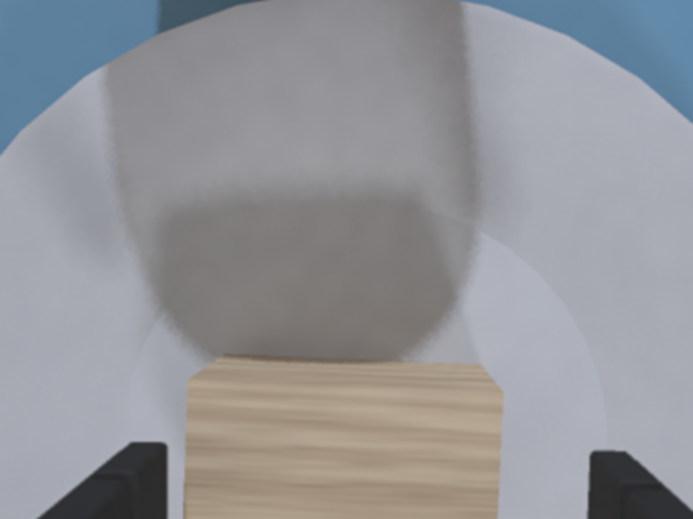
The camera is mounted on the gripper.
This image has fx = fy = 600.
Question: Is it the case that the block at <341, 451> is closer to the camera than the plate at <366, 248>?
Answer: yes

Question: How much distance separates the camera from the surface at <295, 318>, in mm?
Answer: approx. 152 mm

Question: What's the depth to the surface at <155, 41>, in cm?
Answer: approx. 13.7 cm

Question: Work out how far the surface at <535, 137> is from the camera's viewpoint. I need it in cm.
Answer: approx. 13.8 cm

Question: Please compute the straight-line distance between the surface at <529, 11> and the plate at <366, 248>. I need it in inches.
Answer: approx. 2.9 in

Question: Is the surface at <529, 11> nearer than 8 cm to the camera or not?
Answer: no

